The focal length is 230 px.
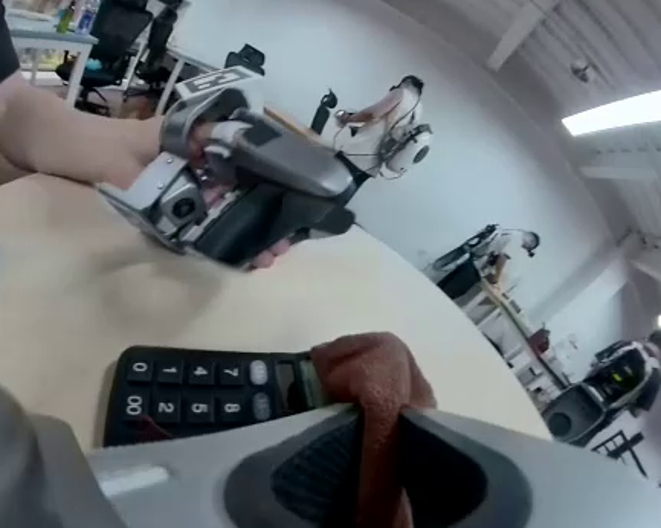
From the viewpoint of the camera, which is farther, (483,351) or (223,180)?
(483,351)

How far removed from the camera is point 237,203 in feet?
0.646

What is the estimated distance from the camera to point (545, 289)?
2434 millimetres

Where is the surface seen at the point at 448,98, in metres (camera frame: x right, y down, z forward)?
(1.302, -2.074, 2.285)

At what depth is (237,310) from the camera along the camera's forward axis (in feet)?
0.647

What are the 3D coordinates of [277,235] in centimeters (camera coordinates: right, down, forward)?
(-4.4, -2.3, 19.3)

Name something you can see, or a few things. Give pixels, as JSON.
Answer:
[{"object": "reddish-brown cloth", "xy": [367, 406]}]

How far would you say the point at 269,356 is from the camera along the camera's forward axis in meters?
0.149

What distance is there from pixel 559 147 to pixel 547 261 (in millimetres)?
1585

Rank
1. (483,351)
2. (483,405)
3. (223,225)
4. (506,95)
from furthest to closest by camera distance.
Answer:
(506,95) → (483,351) → (483,405) → (223,225)

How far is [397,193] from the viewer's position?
283.4 centimetres

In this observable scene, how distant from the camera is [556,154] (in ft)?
6.371

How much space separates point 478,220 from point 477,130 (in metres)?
1.145

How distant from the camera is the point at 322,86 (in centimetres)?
274.6

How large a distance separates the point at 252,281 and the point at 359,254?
26.0cm

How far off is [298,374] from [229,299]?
0.097 metres

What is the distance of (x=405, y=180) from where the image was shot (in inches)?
108.81

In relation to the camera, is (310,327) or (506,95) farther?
(506,95)
